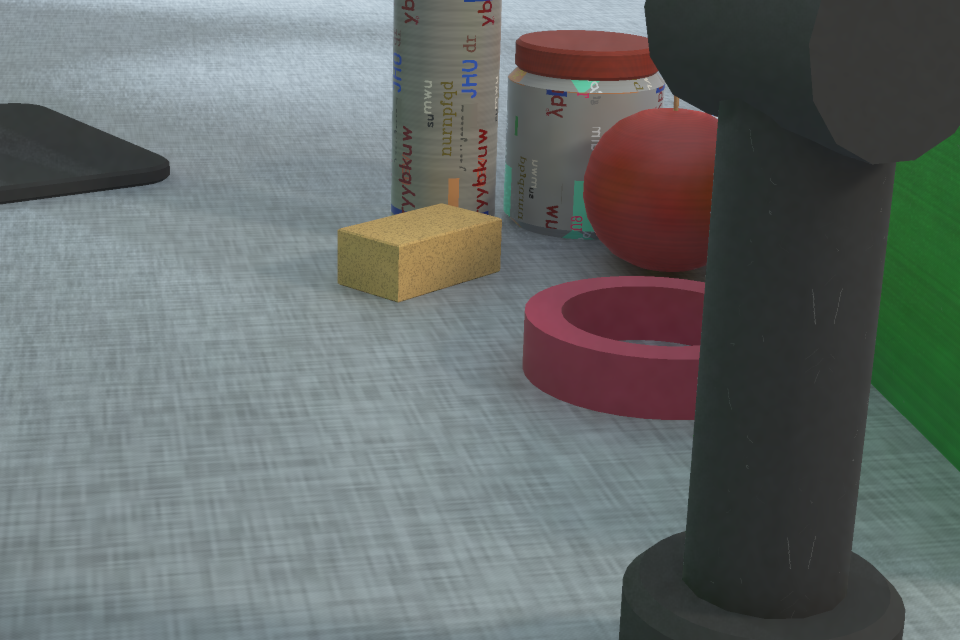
- Camera distance of the spot at pixel 551,294? Answer in cm. Round it. Don't use digits.
- Sixty-six centimetres.
- The jar at 568,119 is less than 60 centimetres from camera, true?
- No.
- What's the depth to the box at 418,251? Answer in cm. Round it. Don't use digits.
- Seventy-three centimetres.
- From this vantage point, how far off is the spot at pixel 557,274? Answer in cm. Round it. Don't use digits.
- Seventy-seven centimetres.
- Quick one: depth of the spot at pixel 442,192? Answer in cm. Round it. Don't use digits.
- Seventy-nine centimetres.
- The spot at pixel 485,139 or the spot at pixel 735,71: which one is farther away from the camera?
- The spot at pixel 485,139.
- is the spot at pixel 404,194 further away than 50 centimetres from cam
- Yes.
- Between the jar at 568,119 and the box at 418,251, what's the distance? Answer in cm. Round it. Don't use digits.
- Thirteen centimetres.
